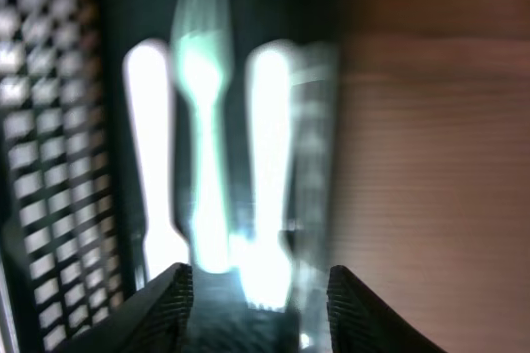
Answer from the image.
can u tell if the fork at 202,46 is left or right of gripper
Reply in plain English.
Relative to the gripper, the fork at 202,46 is on the left.

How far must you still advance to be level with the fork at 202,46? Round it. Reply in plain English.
Ignoring sideways offset, the fork at 202,46 is ahead of the fingertips along the gripper's pointing direction by 0.11 m.

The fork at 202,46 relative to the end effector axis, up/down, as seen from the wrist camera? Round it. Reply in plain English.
In the gripper frame, the fork at 202,46's up/down displacement from the approach line is 0.06 m up.

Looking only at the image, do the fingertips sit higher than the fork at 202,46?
No.

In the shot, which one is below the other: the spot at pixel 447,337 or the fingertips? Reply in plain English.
The spot at pixel 447,337 appears below the fingertips in the shot.

